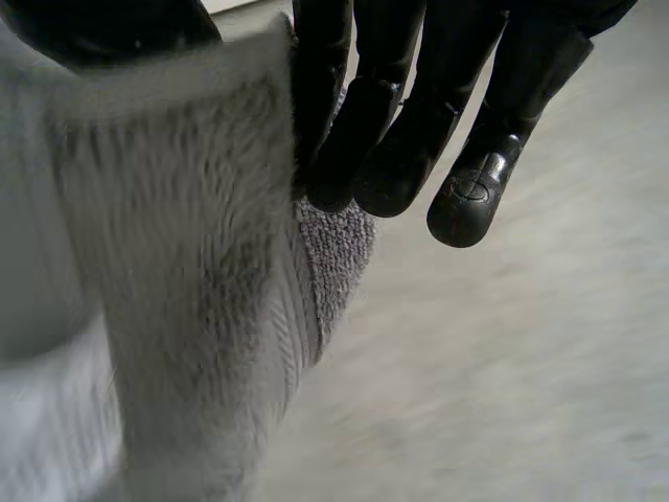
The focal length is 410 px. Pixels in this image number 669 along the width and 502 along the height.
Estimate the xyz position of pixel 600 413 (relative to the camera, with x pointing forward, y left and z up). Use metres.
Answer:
(0.554, -0.367, -0.226)

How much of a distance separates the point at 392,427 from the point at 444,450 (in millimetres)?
71

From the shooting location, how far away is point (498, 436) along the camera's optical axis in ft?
1.752

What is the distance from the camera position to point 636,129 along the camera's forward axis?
0.812m

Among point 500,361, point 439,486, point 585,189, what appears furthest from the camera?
point 585,189

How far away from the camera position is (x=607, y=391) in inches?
22.36

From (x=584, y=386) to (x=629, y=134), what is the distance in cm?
53.2

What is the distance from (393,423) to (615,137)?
0.701 meters

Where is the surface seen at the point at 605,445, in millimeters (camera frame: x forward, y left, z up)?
(536, -362, -260)

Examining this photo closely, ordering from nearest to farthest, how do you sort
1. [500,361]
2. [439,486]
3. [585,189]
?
[439,486] → [500,361] → [585,189]

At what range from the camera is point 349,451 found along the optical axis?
51.7 cm

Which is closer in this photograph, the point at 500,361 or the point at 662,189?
the point at 500,361

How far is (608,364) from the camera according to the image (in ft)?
1.924

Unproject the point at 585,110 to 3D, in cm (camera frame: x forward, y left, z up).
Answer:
(82.7, -51.7, 27.8)

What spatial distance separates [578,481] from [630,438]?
9.9cm

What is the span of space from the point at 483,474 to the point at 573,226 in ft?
1.406

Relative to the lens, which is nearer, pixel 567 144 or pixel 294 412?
pixel 294 412

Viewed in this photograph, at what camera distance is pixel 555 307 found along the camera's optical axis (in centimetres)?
62.2

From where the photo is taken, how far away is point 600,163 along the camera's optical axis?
76.3cm

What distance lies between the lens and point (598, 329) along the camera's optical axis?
2.000ft

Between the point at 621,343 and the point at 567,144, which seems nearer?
the point at 621,343

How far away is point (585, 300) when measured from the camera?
631 millimetres

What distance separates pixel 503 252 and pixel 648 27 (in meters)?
0.772
